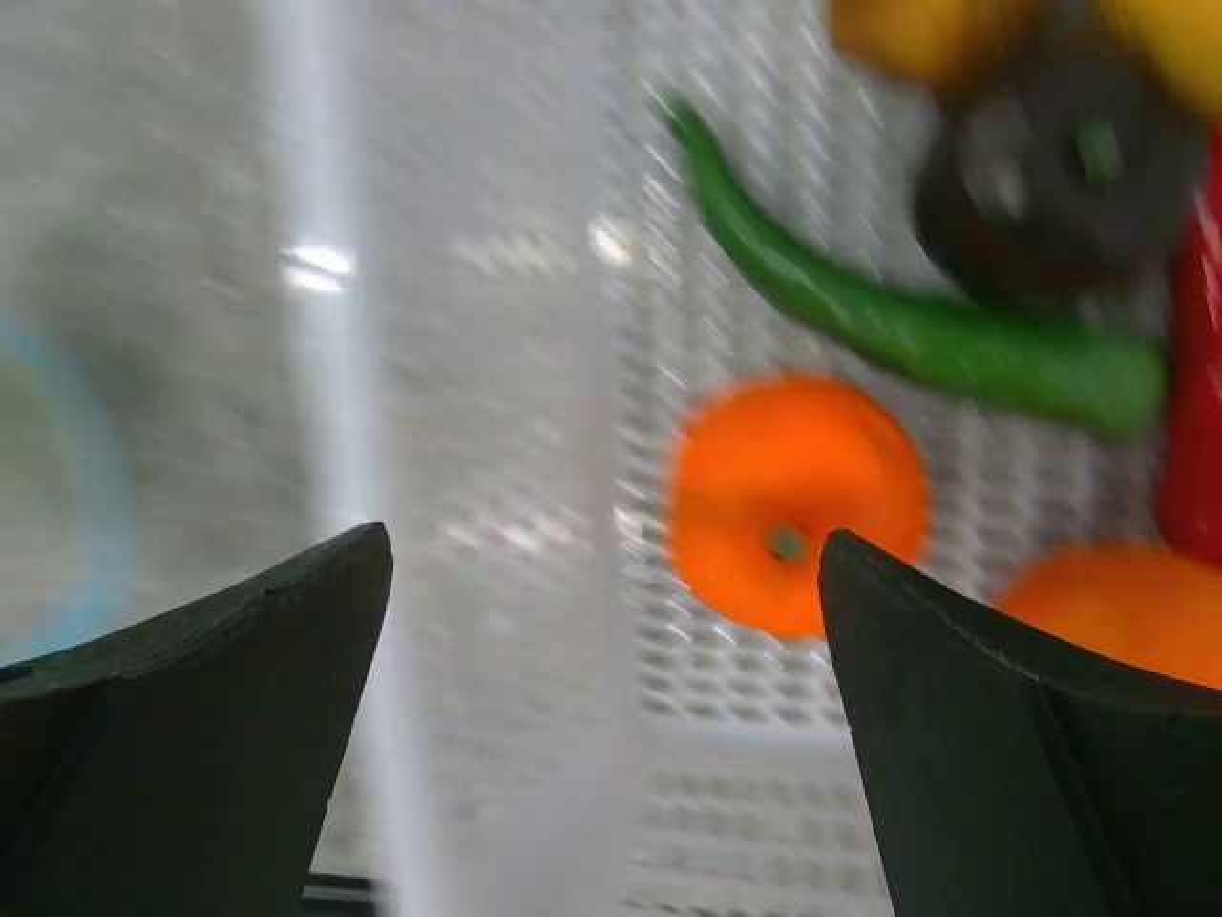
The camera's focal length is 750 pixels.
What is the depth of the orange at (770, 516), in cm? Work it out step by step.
Real span ≈ 7.0 cm
Edges: (688, 585), (889, 417)
Apparent span = √((889 - 688)² + (585 - 417)²) = 262 px
Distance = focal length · real span / apparent span = 750 · 7.0 / 262 = 20.0 cm
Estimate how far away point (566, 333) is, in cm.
25.7
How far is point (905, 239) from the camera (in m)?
0.22
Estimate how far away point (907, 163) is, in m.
0.21
